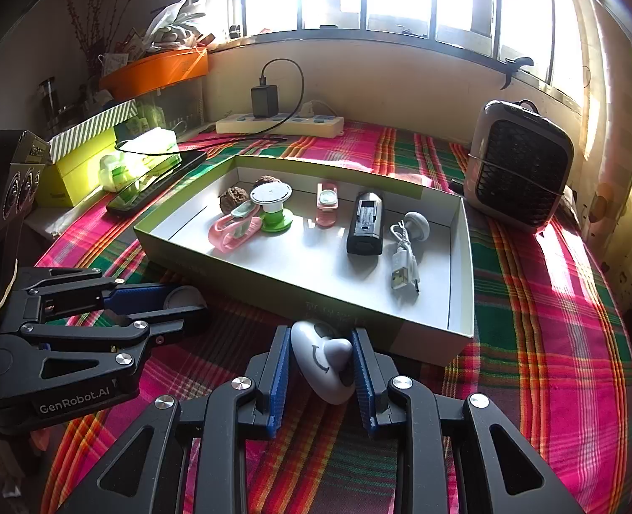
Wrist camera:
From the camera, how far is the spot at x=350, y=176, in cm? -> 23.3 cm
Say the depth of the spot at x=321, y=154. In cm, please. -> 34.5 cm
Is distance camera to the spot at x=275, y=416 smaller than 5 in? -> Yes
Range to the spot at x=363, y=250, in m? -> 0.192 m
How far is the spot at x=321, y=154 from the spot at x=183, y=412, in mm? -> 345 mm
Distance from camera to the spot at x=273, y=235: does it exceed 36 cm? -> No
